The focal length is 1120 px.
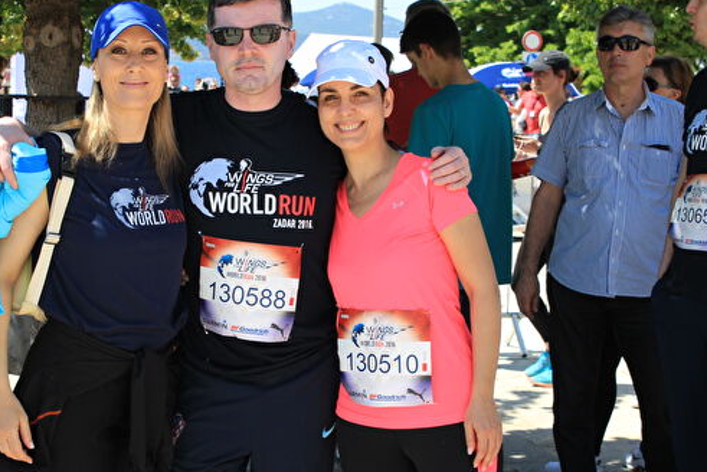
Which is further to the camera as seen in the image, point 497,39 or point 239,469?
point 497,39

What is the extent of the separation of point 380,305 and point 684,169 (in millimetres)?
1629

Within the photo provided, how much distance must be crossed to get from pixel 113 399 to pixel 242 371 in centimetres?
38

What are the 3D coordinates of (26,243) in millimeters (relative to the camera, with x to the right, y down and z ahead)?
(-905, 21, 3068)

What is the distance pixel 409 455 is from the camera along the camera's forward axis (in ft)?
10.5

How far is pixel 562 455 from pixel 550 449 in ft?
4.39

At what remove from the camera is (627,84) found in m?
4.84

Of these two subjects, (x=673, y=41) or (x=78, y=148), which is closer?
(x=78, y=148)

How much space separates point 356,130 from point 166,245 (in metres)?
0.63

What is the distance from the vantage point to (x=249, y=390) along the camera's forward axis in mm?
3195

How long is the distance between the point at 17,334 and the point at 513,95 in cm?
2596

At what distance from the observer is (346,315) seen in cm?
321

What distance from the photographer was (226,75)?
10.7ft

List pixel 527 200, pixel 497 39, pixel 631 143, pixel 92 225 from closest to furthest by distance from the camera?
pixel 92 225, pixel 631 143, pixel 527 200, pixel 497 39

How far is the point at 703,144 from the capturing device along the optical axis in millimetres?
4051

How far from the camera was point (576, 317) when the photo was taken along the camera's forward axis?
491 centimetres

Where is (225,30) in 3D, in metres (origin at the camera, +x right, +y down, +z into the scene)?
(-0.38, -0.60, 3.29)

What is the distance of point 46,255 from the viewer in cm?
306

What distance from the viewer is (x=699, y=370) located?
4.13m

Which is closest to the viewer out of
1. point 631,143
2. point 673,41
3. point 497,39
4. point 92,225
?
point 92,225

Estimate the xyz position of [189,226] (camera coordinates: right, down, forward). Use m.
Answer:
(-0.47, -0.03, 3.22)

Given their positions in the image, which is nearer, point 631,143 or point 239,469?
point 239,469

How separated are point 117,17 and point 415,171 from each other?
0.96m
